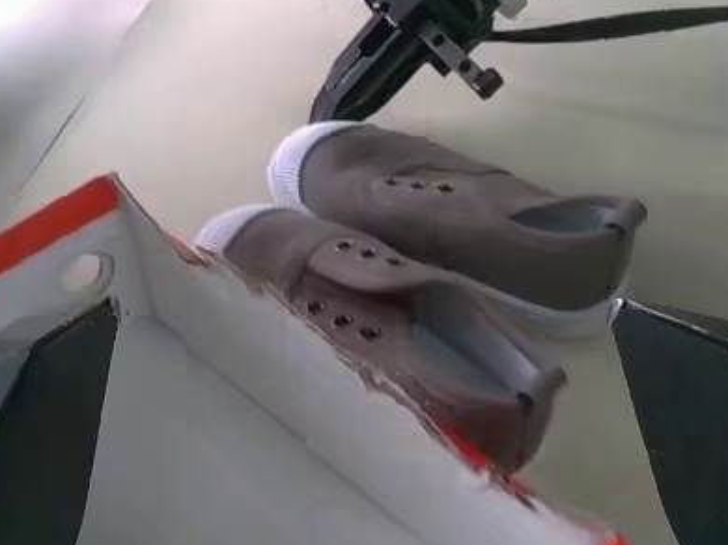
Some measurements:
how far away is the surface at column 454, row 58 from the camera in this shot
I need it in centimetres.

around 32 centimetres

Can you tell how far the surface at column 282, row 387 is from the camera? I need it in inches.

around 9 inches

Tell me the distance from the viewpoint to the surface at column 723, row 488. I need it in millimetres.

around 80 millimetres

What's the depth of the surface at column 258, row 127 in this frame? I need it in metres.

around 0.37 metres

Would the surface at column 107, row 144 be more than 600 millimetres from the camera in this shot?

no

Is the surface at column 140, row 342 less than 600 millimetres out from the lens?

yes

